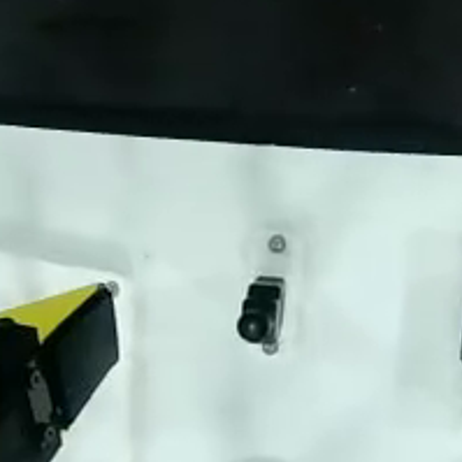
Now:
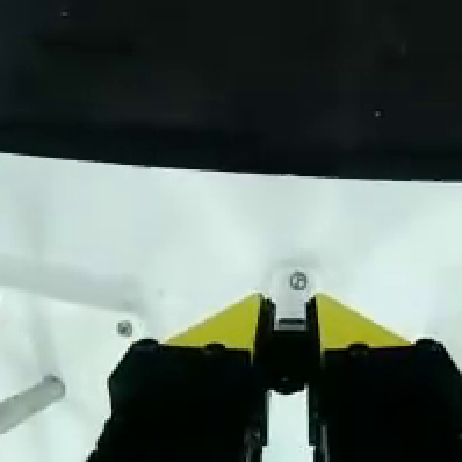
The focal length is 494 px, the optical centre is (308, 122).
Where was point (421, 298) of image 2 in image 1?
[396, 262]
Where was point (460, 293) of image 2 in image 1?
[434, 259]
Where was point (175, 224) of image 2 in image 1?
[162, 190]
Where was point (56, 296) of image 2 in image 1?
[47, 260]
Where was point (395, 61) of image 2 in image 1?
[373, 41]
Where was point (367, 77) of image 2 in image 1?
[346, 55]
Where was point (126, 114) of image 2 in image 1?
[120, 89]
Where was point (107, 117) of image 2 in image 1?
[102, 91]
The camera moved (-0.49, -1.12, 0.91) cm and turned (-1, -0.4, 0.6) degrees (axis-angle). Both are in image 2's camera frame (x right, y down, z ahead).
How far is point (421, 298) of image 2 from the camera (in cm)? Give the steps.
Same point in image 1: (396, 262)
Lens distortion: too large to triangulate
Estimated depth ≈ 13.5 cm
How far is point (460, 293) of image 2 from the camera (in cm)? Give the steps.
Same point in image 1: (434, 259)
Lens distortion: too large to triangulate
Estimated depth ≈ 13.4 cm
